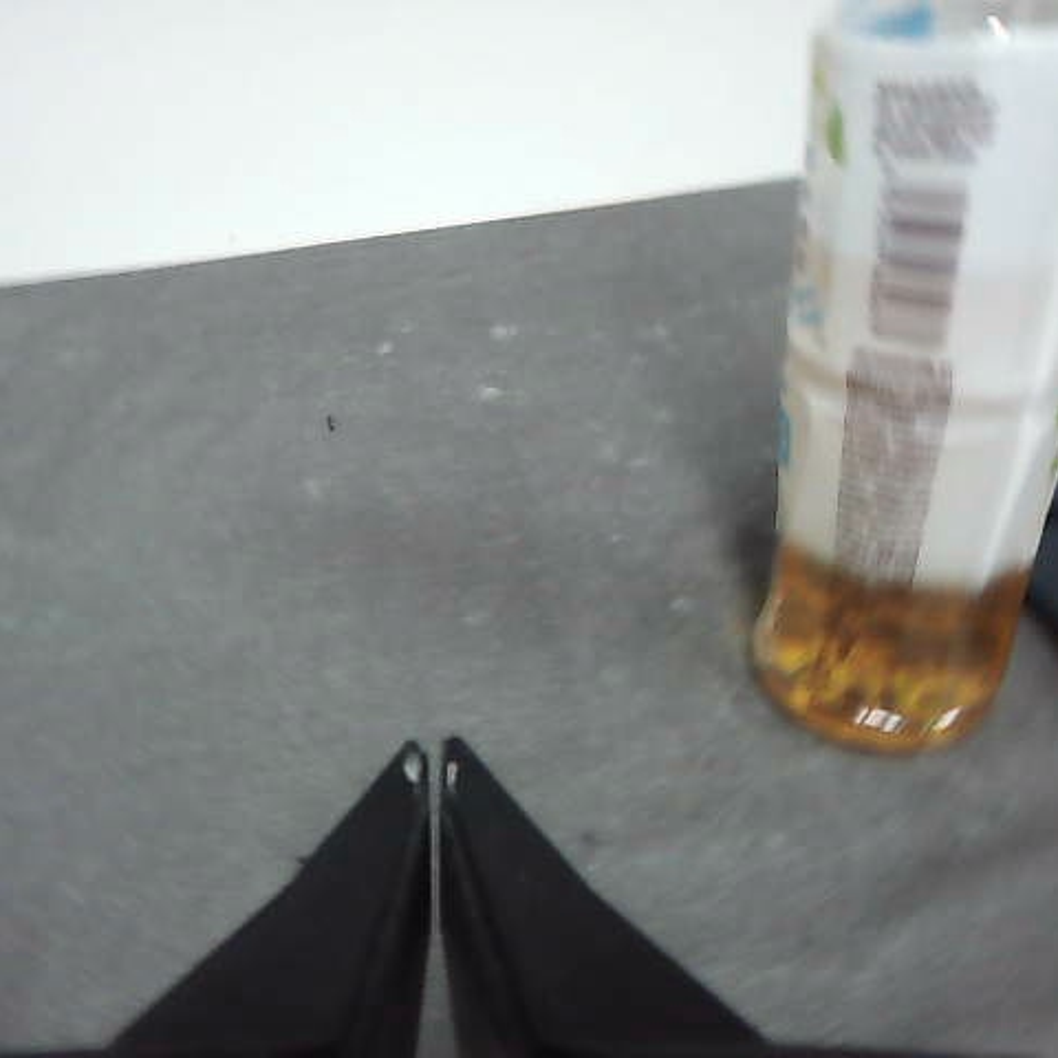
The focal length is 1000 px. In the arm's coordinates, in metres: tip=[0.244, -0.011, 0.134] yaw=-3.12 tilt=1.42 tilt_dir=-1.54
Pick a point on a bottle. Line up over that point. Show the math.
Bottle: pixel (964, 153)
Going straight down, the gripper lands: below the picture
Error right in the picture ≈ 0.101 m
Error up in the picture ≈ 0.100 m
Picture right, in the arm's axes = (cos(yaw), sin(yaw)) = (cos(-3.12), sin(-3.12)) = (-1.000, -0.022)
Picture up, in the arm's axes = (-sin(yaw), cos(yaw)) = (0.022, -1.000)
Move = error right × picture right + error up × picture up = 0.101 × (-1.000, -0.022) + 0.100 × (0.022, -1.000) = (-0.099, -0.102) m
Target = tip + move = (0.244, -0.011) + (-0.099, -0.102) = (0.145, -0.113) m
Length of the move = √((-0.099)² + (-0.102)²) = 0.142 m
Lined up to begin with (within 0.02 m)? 0.142 ≥ 0.02, so no
